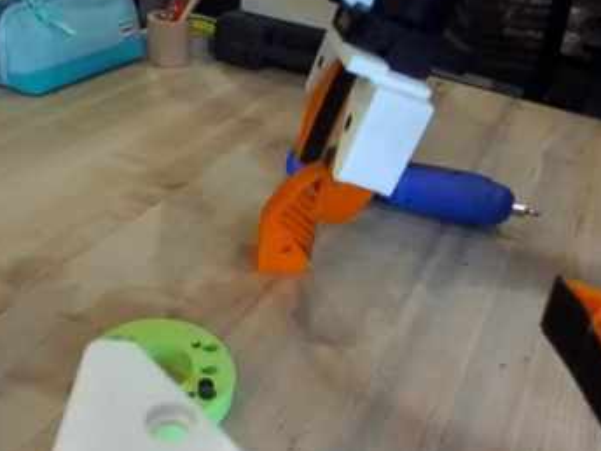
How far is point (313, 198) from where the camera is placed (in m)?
0.434

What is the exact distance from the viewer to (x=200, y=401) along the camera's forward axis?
1.096 feet

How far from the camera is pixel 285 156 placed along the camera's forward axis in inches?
24.83

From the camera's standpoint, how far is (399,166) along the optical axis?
357mm

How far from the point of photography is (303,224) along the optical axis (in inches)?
17.70

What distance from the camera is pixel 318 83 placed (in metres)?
0.408
